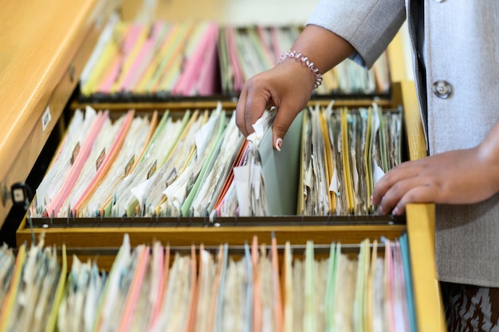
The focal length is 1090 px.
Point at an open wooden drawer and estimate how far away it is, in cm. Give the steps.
Location: (275, 225)
Edge pixels: (20, 225), (431, 222)
Apparent size = sqrt((431 - 20)^2 + (225 - 222)^2) = 411 px
True size: about 55.8 cm
Depth = focal length * true size / apparent size = 1090 * 55.8 / 411 = 148.0 cm
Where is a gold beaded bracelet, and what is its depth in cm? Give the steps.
Location: (304, 62)
Edge pixels: (284, 52), (321, 79)
Apparent size = sqrt((321 - 284)^2 + (79 - 52)^2) = 46 px
True size: about 7.2 cm
Depth = focal length * true size / apparent size = 1090 * 7.2 / 46 = 170.6 cm
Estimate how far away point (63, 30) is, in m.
1.838
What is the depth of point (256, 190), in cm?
148.1
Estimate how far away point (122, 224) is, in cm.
149.8
